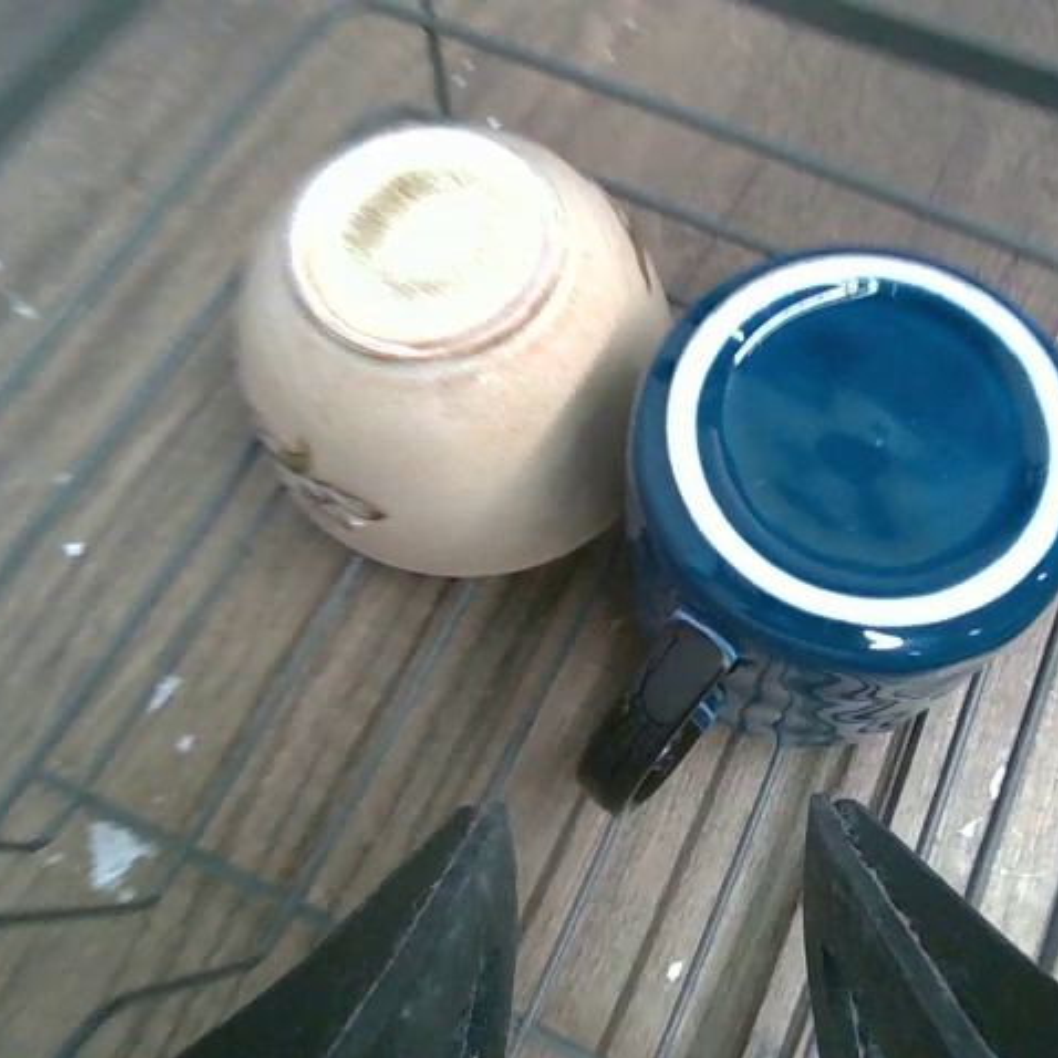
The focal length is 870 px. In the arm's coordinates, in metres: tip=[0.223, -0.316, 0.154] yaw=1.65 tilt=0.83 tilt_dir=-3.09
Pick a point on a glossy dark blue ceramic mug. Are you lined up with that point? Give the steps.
Glossy dark blue ceramic mug: at (864, 454)
Going straight down, the gripper lands at: (648, 883)
Gap right in the image ≈ 0.036 m
Gap up in the image ≈ 0.066 m
Image right, in the arm's axes = (cos(yaw), sin(yaw)) = (cos(1.65), sin(1.65)) = (-0.079, 0.997)
Image up, in the arm's axes = (-sin(yaw), cos(yaw)) = (-0.997, -0.079)
Move = gap right · image right + gap up · image up = 0.036 · (-0.079, 0.997) + 0.066 · (-0.997, -0.079) = (-0.069, 0.031) m
Target = tip + move = (0.223, -0.316) + (-0.069, 0.031) = (0.154, -0.285) m
Distance to move = √((-0.069)² + 0.031²) = 0.076 m
Lined up (within 0.02 m)? 0.076 ≥ 0.02, so no
